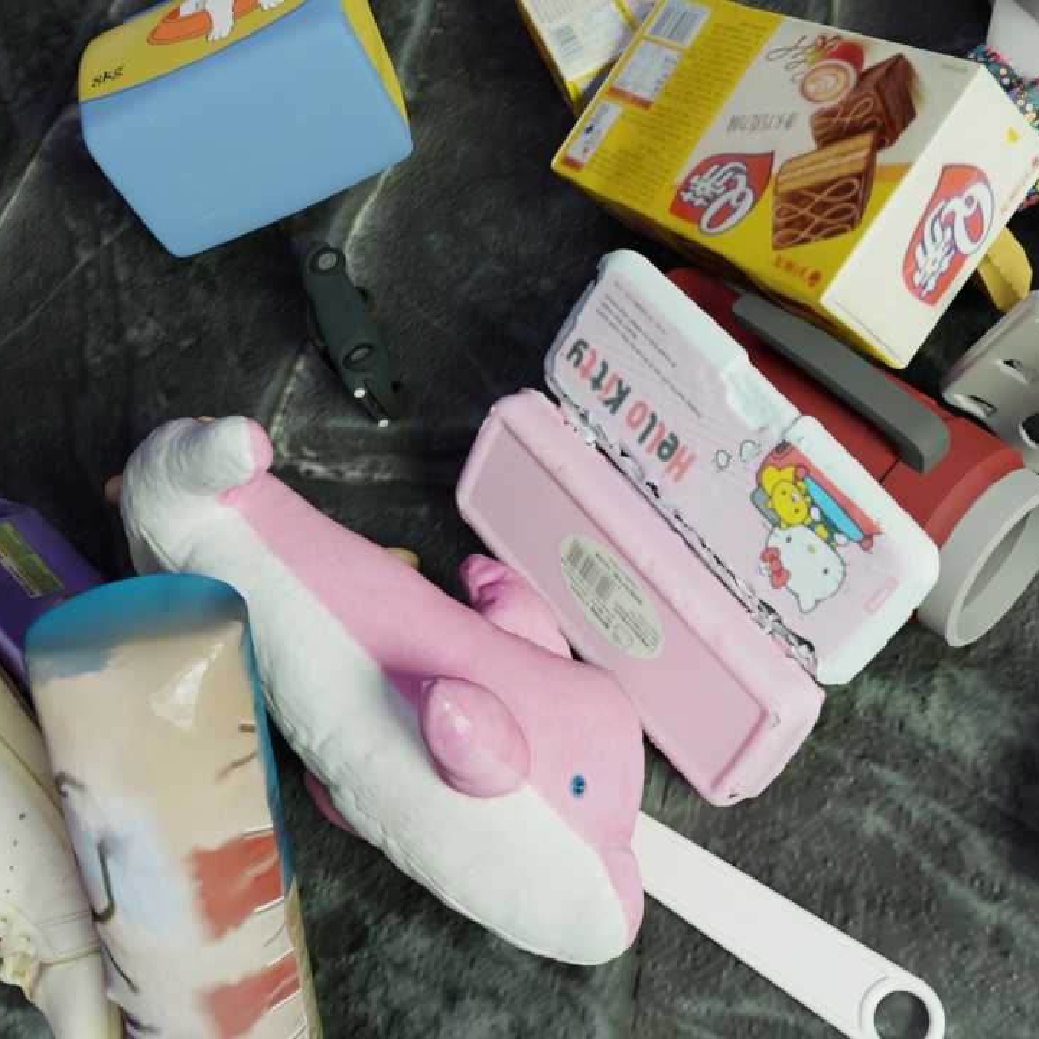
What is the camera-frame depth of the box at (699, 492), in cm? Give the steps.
Edges: (496, 404), (815, 723)
True span across the line of sight ≈ 18.7 cm
Apparent span = sqrt((815 - 496)^2 + (723 - 404)^2) = 451 px
Focal length ≈ 1320 px
Distance from the camera = focal length * true span / apparent span = 1320 * 18.7 / 451 = 54.7 cm
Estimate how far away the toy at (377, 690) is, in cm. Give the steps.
Edges: (111, 482), (639, 873)
True span across the line of sight ≈ 25.9 cm
Apparent span = sqrt((639 - 111)^2 + (873 - 482)^2) = 657 px
Distance from the camera = focal length * true span / apparent span = 1320 * 25.9 / 657 = 52.0 cm
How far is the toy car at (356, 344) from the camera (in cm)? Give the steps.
Edges: (312, 239), (379, 425)
True span across the line of sight ≈ 10.3 cm
Apparent span = sqrt((379 - 312)^2 + (425 - 239)^2) = 198 px
Distance from the camera = focal length * true span / apparent span = 1320 * 10.3 / 198 = 68.7 cm
